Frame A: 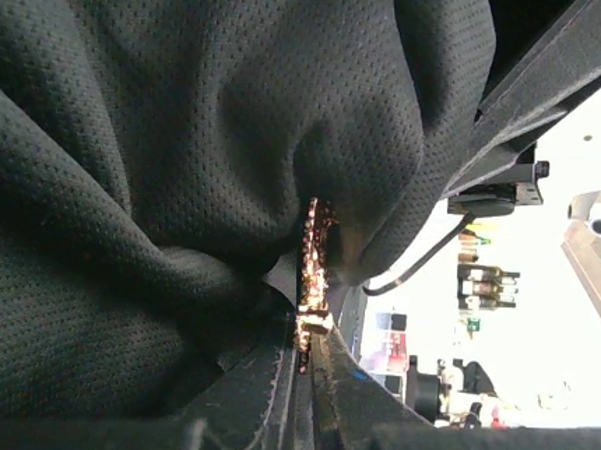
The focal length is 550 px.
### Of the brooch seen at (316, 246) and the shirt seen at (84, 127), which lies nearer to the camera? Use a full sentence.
The nearer to the camera, of the brooch seen at (316, 246) and the shirt seen at (84, 127), is the shirt.

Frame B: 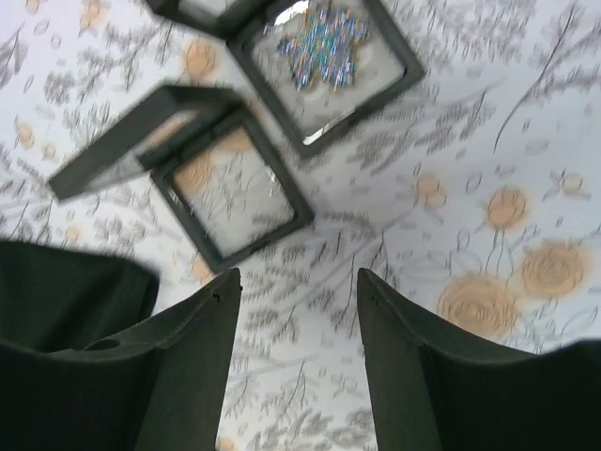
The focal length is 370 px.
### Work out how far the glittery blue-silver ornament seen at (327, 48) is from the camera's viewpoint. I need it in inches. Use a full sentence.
From the viewpoint of this photo, the glittery blue-silver ornament seen at (327, 48) is 7.0 in away.

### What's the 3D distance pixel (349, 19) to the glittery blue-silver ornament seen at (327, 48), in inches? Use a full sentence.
The distance of pixel (349, 19) from the glittery blue-silver ornament seen at (327, 48) is about 0.6 in.

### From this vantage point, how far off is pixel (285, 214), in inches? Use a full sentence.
The estimated depth of pixel (285, 214) from the camera is 8.0 in.

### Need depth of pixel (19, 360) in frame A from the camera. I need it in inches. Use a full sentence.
In camera coordinates, pixel (19, 360) in frame A has a depth of 3.1 in.

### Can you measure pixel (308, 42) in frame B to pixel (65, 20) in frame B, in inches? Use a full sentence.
The real-world distance between pixel (308, 42) in frame B and pixel (65, 20) in frame B is approximately 5.5 in.

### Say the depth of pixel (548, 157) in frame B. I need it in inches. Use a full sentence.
Relative to the camera, pixel (548, 157) in frame B sits at a depth of 6.7 in.

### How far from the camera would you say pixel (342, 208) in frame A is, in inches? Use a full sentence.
The camera is separated from pixel (342, 208) in frame A by 4.7 in.

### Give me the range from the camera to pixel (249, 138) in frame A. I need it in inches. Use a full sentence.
Judging by eye, pixel (249, 138) in frame A is 4.1 in from the camera.

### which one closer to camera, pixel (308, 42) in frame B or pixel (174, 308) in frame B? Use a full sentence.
Between pixel (308, 42) in frame B and pixel (174, 308) in frame B, the one more in the foreground is pixel (174, 308) in frame B.

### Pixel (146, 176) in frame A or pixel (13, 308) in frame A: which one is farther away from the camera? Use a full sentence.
As for pixel (146, 176) in frame A and pixel (13, 308) in frame A, the farther away is pixel (146, 176) in frame A.

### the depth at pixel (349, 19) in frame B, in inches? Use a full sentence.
The estimated depth of pixel (349, 19) in frame B from the camera is 6.8 in.

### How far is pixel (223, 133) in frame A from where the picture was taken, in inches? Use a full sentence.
Pixel (223, 133) in frame A has a depth from the camera of 4.0 in.

